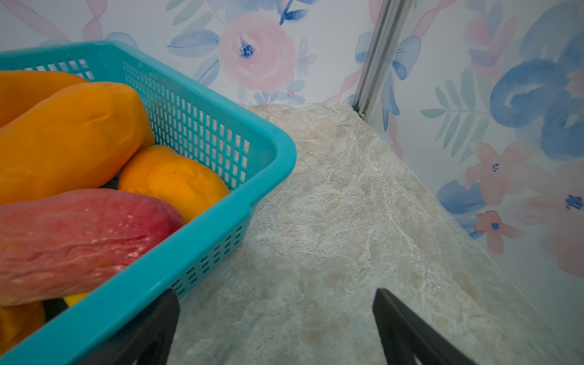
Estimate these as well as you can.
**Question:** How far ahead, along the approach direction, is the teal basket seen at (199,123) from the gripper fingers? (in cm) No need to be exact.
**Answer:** ~15 cm

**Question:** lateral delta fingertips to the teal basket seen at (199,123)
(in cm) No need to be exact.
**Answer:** left by 8 cm

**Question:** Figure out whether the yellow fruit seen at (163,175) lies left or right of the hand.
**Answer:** left

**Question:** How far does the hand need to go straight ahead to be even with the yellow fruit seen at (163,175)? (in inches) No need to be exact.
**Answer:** ~4 in

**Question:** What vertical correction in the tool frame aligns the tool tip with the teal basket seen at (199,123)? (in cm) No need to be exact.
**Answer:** up by 5 cm

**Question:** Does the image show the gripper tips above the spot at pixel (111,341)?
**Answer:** yes

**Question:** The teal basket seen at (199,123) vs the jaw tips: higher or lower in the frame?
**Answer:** higher

